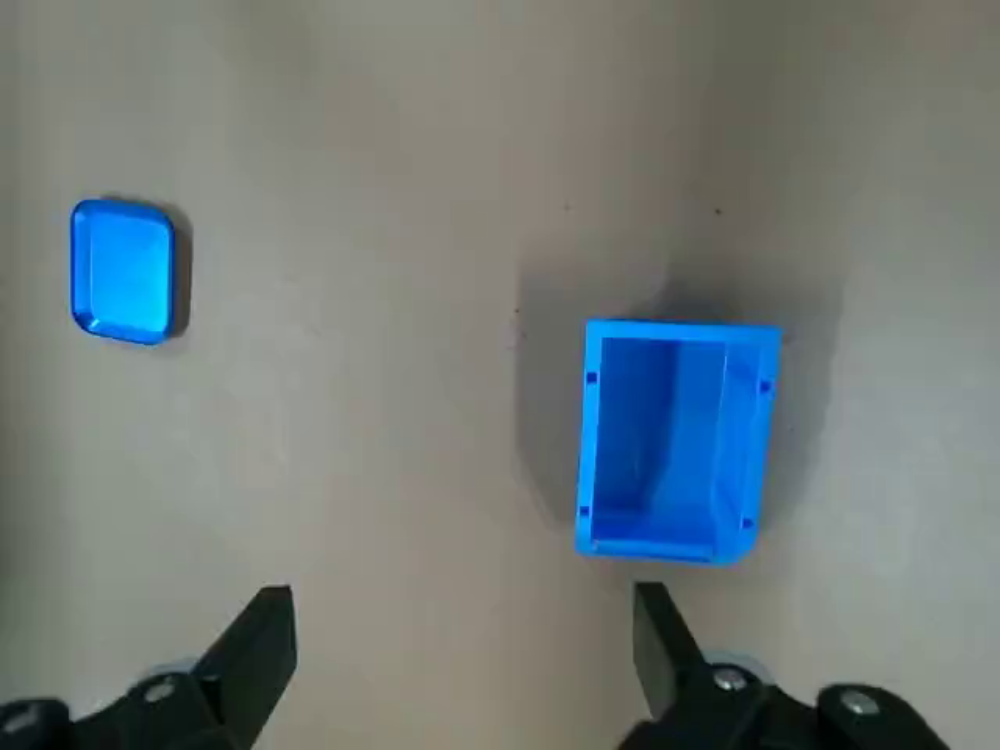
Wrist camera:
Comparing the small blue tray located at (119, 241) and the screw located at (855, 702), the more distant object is the small blue tray.
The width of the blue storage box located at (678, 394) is 11.1 centimetres.
